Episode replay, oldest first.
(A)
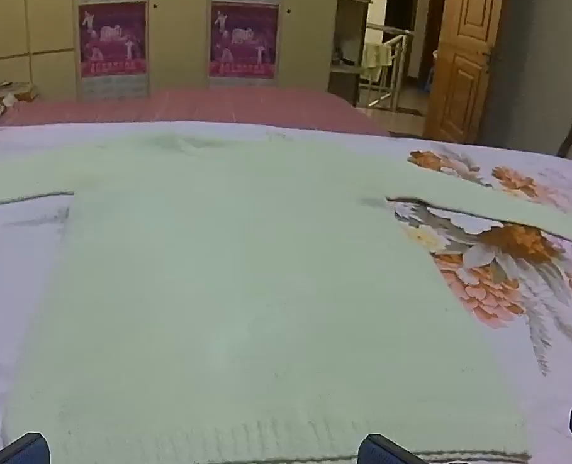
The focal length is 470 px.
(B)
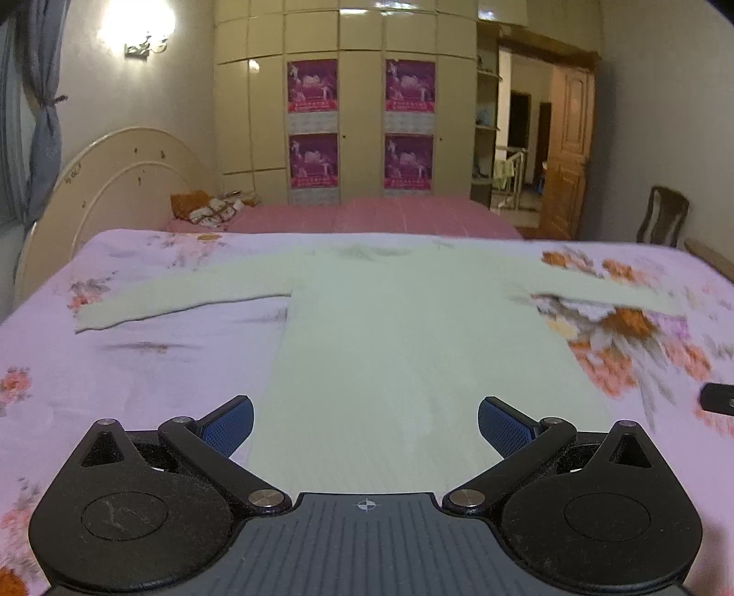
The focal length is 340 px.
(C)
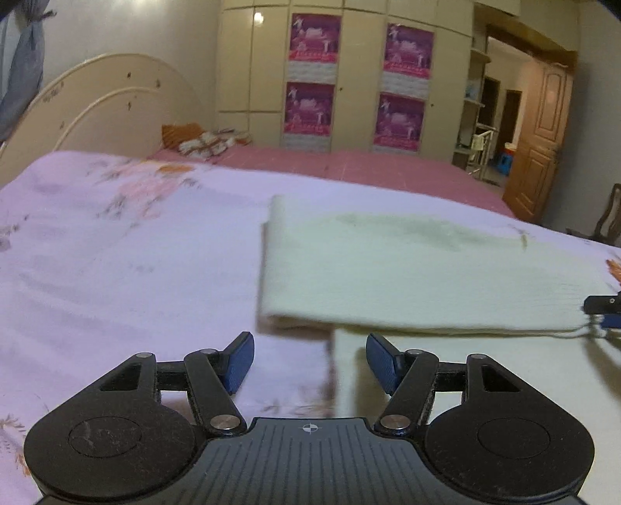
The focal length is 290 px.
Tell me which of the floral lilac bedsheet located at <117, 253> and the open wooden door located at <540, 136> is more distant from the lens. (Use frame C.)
The open wooden door.
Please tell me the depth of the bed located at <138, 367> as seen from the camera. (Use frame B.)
35.5 cm.
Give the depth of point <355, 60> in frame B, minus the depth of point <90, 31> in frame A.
-33.1 cm.
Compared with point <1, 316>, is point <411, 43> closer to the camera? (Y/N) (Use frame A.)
N.
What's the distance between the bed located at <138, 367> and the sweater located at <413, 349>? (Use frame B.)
34.3 cm.
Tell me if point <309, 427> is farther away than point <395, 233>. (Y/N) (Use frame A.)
N.
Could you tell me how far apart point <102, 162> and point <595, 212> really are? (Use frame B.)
356.4 cm.
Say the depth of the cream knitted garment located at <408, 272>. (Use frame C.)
21.0 cm.
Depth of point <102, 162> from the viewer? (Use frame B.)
100.5 cm.
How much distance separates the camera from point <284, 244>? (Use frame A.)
46.0 cm.
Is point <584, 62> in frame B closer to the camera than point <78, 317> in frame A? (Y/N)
N.
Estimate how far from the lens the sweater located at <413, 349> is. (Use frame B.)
40.3 cm.
